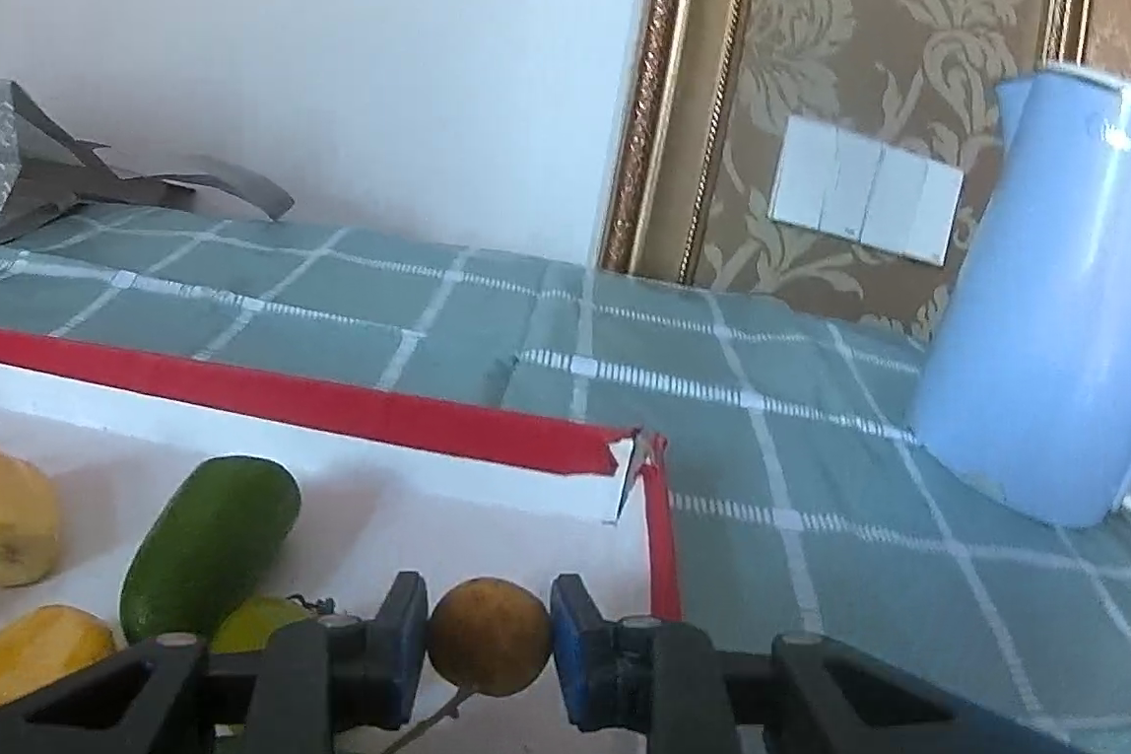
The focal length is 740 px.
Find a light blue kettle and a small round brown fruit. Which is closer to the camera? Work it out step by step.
Light blue kettle: pixel (1055, 352), depth ~ 28.9 cm
Small round brown fruit: pixel (487, 637), depth ~ 12.3 cm
Compare the depths: 12.3 < 28.9
Answer: small round brown fruit
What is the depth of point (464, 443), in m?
0.250
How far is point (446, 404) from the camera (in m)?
0.249
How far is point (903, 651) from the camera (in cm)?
21.6
